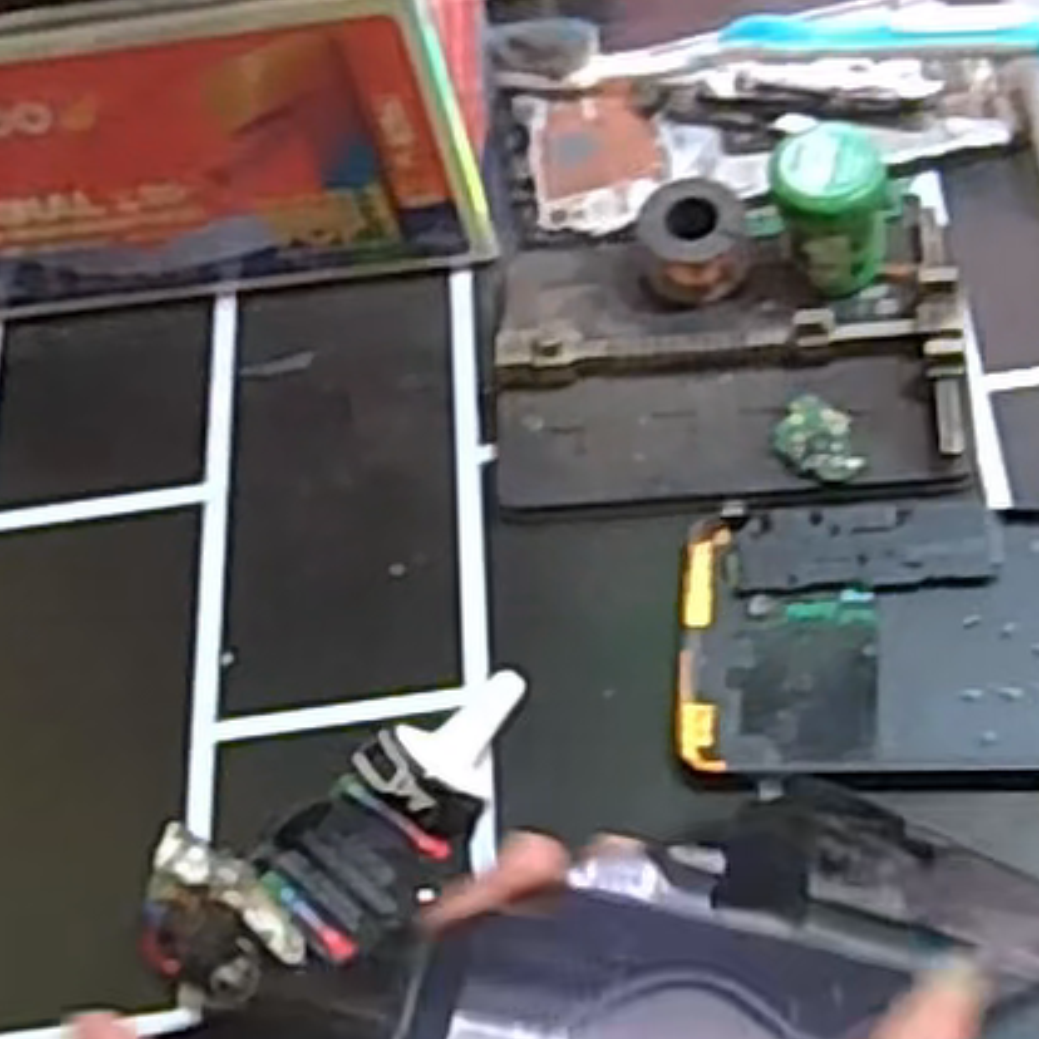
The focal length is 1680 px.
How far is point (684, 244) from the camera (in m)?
0.462
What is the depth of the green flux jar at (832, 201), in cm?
46.0
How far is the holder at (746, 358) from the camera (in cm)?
46.0
